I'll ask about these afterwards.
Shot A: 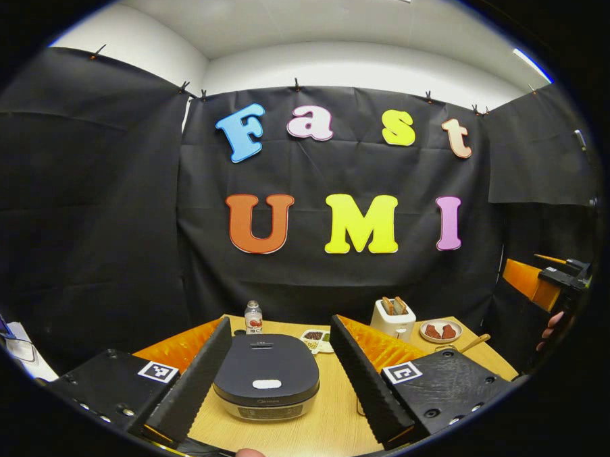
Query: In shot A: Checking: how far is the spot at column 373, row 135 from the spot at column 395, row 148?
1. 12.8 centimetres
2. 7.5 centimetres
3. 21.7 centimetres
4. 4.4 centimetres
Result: 1
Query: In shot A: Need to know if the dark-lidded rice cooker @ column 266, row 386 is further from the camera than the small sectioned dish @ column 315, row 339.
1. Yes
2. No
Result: 2
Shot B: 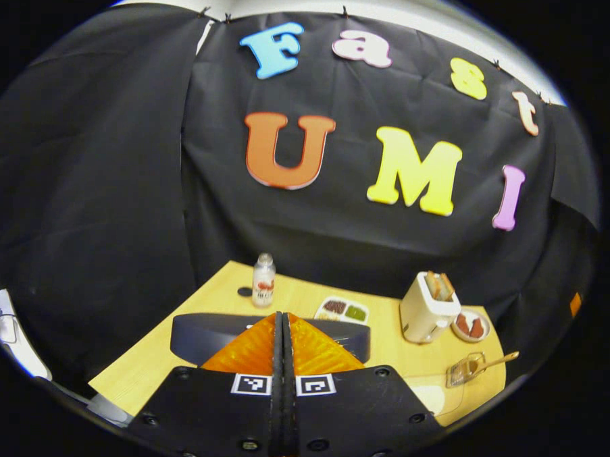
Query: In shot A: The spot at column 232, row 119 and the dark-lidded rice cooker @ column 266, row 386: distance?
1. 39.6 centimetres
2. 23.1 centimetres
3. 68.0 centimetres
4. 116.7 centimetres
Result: 4
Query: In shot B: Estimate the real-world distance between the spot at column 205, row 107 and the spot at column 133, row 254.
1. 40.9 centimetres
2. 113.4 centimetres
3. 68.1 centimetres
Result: 3
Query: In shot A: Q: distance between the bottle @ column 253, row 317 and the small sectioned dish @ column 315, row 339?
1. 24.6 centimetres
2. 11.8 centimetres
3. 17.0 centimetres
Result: 1
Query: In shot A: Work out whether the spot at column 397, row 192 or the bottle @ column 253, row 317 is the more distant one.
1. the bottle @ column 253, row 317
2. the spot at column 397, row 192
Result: 2
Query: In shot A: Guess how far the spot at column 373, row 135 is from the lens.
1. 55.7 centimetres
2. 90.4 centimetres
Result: 2
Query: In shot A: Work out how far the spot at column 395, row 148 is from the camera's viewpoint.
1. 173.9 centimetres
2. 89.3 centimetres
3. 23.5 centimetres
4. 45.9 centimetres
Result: 2
